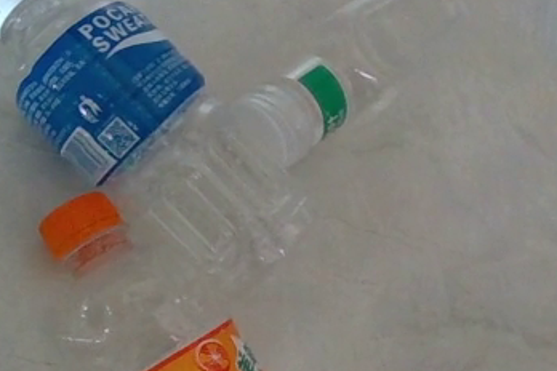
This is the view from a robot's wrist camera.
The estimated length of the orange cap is 29 mm.
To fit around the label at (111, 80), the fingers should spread 60 mm.
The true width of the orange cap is 17 mm.
